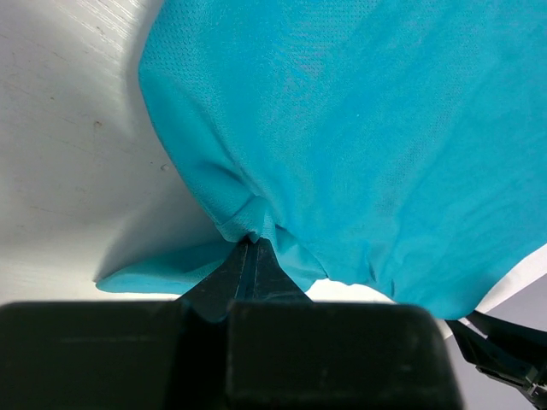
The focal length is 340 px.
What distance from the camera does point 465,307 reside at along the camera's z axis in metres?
0.459

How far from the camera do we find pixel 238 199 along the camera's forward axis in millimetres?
167

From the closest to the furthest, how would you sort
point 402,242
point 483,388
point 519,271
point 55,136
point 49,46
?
point 49,46 < point 55,136 < point 402,242 < point 519,271 < point 483,388

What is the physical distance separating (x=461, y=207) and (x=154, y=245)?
0.822 feet

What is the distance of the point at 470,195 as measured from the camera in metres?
0.276

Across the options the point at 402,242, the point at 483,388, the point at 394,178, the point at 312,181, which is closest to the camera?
the point at 312,181

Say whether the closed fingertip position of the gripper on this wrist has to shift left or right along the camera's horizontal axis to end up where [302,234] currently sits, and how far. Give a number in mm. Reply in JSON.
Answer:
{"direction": "right", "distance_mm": 29}

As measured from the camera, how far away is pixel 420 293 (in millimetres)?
380

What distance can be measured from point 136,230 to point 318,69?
0.120 m

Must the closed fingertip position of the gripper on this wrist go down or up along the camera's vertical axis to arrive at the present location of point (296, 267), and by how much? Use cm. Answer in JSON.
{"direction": "down", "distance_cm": 2.5}

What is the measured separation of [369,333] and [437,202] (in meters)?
0.263

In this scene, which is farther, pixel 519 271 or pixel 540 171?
pixel 519 271

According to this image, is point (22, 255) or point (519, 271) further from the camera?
point (519, 271)

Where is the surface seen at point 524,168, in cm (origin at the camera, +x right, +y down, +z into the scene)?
(21.6, -3.3, 27.8)

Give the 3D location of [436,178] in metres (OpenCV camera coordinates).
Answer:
(0.123, -0.021, 0.242)

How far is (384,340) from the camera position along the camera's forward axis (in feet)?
0.104

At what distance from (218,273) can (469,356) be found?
1.766 ft

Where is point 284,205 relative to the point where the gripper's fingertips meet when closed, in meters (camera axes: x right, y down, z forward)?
(0.015, -0.018, 0.046)

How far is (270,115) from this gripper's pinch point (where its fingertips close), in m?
0.060

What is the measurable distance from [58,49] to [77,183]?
0.185ft

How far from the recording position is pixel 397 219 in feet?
0.829

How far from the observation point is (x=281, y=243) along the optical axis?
0.701 ft

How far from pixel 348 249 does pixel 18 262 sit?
208 mm

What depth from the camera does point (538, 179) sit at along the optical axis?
0.991ft

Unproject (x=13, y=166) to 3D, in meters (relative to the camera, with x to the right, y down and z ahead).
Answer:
(-0.099, -0.016, 0.129)

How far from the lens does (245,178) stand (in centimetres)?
17.0

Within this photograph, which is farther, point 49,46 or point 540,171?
point 540,171
